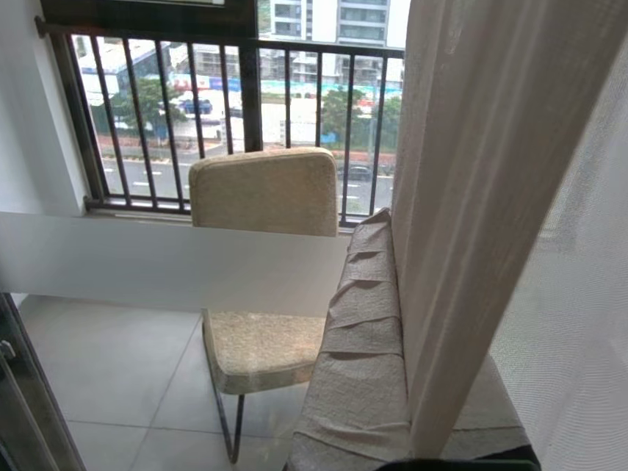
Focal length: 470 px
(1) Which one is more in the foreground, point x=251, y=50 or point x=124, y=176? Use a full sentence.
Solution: Looking at point x=251, y=50 and point x=124, y=176, the camera sits closer to point x=251, y=50.
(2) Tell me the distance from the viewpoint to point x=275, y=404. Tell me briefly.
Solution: From the lens, point x=275, y=404 is about 1.60 m away.
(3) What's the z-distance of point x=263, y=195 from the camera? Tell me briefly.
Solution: The image puts point x=263, y=195 at a depth of 1.55 m.
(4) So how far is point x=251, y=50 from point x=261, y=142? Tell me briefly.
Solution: Point x=251, y=50 and point x=261, y=142 are 0.34 m apart.
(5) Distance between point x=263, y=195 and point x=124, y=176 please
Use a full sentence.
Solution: Taking depth into account, point x=263, y=195 and point x=124, y=176 are 0.87 m apart.
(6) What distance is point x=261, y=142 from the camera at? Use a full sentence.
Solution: Relative to the camera, point x=261, y=142 sits at a depth of 1.92 m.
